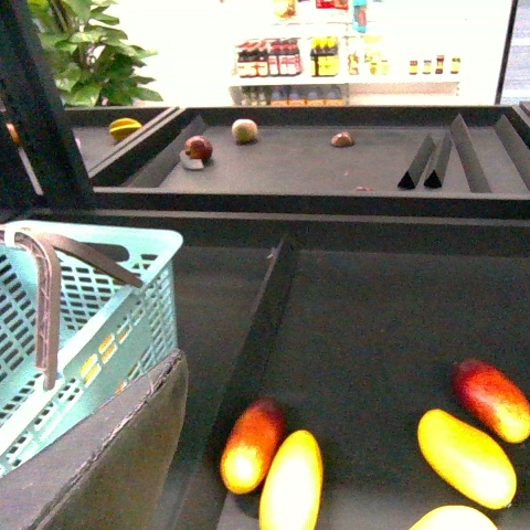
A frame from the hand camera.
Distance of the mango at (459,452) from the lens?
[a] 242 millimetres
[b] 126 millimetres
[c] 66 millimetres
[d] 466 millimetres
d
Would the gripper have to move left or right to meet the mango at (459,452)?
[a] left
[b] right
b
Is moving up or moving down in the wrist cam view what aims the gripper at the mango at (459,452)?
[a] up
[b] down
b
